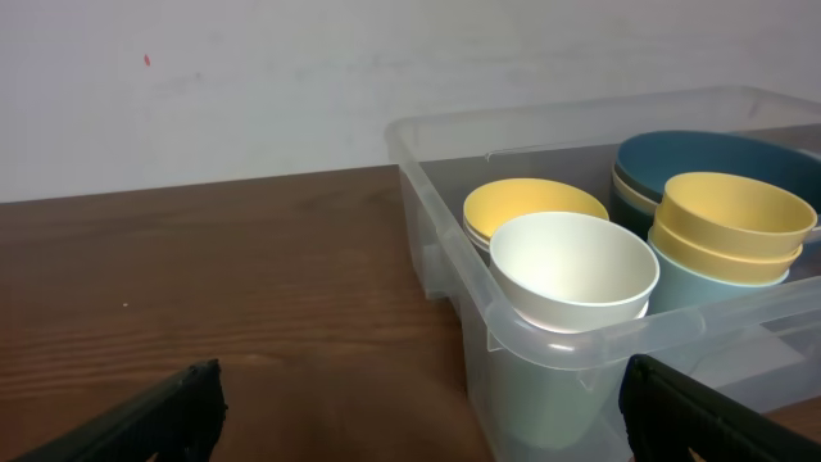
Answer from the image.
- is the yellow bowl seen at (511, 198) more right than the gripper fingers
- yes
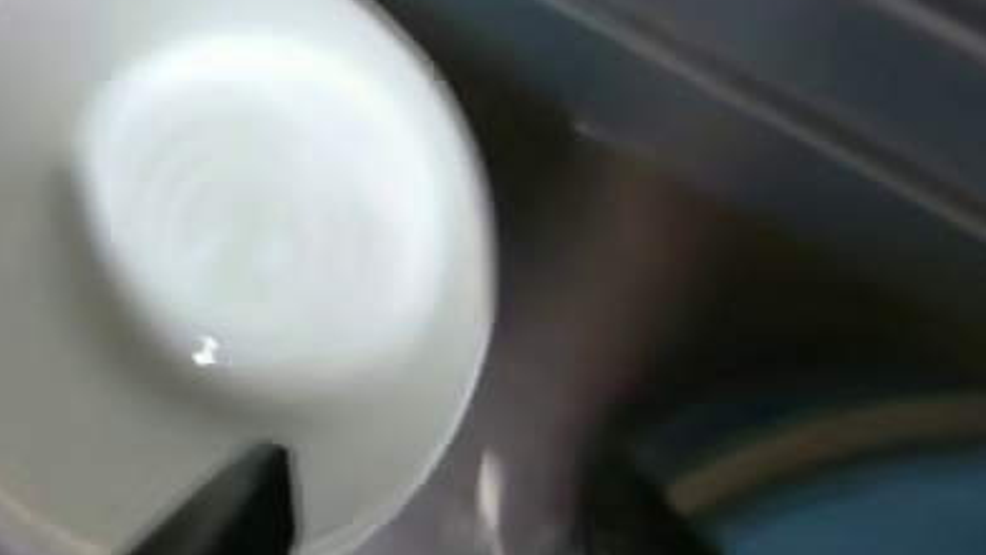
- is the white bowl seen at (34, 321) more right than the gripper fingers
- no
